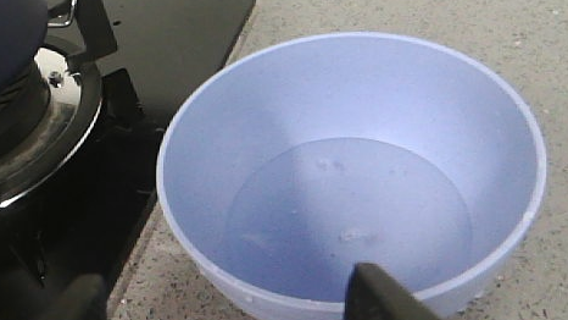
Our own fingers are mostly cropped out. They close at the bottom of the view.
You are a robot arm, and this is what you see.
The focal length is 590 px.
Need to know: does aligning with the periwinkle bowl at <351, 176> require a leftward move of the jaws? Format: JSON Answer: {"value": false}
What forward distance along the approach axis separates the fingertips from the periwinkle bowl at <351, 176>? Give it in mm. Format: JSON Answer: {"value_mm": 176}
